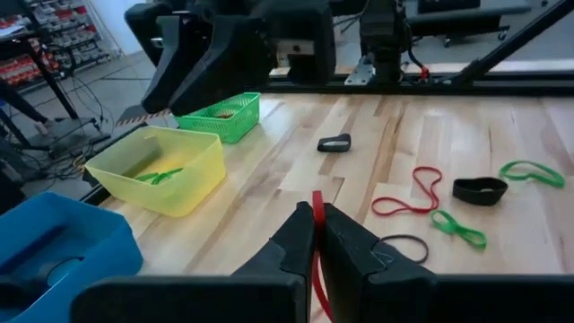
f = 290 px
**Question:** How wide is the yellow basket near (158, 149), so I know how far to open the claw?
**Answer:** roughly 20.7 centimetres

